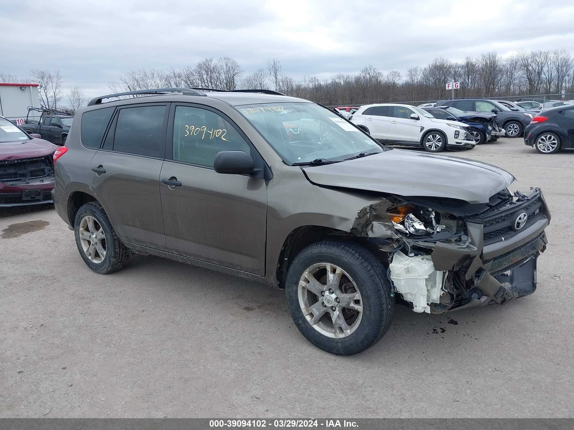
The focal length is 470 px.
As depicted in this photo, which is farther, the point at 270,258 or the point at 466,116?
the point at 466,116

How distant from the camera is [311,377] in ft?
10.4

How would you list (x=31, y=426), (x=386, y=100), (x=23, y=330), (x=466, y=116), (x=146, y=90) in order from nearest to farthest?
(x=31, y=426), (x=23, y=330), (x=146, y=90), (x=466, y=116), (x=386, y=100)

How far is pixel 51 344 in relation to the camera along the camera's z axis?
12.2ft

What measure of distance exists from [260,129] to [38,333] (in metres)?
2.53

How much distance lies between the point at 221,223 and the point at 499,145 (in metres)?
16.1

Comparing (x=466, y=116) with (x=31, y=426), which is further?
(x=466, y=116)

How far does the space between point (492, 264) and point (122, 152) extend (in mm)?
3551

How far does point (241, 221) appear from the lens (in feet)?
12.3

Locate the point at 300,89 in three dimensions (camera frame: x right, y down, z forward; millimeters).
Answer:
(1296, -12314, 45625)

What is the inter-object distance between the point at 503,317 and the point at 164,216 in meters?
3.08

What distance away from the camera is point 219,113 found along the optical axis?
3992mm

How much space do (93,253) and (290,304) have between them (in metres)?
2.77

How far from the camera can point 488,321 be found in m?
3.81

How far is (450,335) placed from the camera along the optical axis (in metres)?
3.63

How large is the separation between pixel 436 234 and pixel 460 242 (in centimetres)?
18

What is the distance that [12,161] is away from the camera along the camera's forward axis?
8.05 metres

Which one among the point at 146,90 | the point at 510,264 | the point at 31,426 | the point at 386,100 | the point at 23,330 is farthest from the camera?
the point at 386,100

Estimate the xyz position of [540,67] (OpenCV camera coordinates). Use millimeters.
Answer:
(31636, -18402, 58375)

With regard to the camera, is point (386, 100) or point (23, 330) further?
point (386, 100)

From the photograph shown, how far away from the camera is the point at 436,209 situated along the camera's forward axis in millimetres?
3115

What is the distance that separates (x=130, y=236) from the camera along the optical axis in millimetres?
4699

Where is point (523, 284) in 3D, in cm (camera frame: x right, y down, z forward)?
(191, 56, 377)
